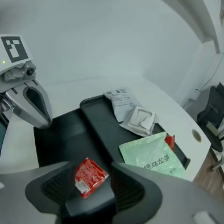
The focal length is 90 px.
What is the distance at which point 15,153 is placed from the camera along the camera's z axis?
0.129 m

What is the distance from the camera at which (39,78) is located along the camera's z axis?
1.049ft

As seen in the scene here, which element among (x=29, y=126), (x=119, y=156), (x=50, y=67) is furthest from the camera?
(x=50, y=67)

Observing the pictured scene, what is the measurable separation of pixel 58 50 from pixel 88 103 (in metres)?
0.321

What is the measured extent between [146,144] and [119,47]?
0.500 meters

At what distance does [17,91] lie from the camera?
0.094 metres

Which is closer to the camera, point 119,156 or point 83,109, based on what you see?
point 119,156

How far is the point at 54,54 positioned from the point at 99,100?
0.326 m

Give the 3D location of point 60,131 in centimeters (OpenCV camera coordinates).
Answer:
(-13.8, 5.1, 20.4)

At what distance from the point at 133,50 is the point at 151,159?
0.575 m

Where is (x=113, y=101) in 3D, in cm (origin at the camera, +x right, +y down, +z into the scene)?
(0.4, -2.3, 20.3)

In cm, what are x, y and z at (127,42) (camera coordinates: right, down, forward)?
(10.3, -38.7, 42.9)

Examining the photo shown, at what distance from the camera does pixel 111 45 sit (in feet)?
1.314

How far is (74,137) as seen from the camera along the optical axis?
0.673 feet

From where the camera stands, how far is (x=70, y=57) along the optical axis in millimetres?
346

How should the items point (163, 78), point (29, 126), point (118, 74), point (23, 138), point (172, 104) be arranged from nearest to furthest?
point (23, 138)
point (29, 126)
point (172, 104)
point (118, 74)
point (163, 78)

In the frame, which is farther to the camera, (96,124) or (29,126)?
(29,126)

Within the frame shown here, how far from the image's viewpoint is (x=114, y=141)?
15.2 cm

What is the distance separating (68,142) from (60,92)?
259 millimetres

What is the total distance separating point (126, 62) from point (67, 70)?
35.6cm

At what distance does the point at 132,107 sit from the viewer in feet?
0.734

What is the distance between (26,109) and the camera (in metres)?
0.102
